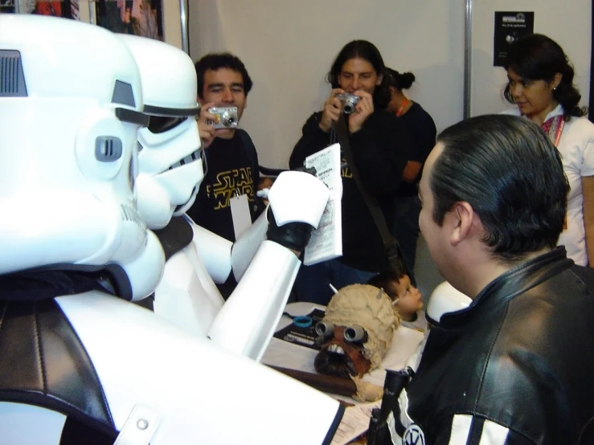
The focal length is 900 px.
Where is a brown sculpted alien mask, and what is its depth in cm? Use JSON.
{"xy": [355, 332], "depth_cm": 209.5}
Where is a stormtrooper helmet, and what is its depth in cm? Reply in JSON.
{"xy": [166, 131], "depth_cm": 170.7}
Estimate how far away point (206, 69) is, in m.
2.604
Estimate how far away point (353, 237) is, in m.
2.684
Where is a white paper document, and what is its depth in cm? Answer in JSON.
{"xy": [332, 211], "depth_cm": 179.4}
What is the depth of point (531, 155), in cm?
143.8
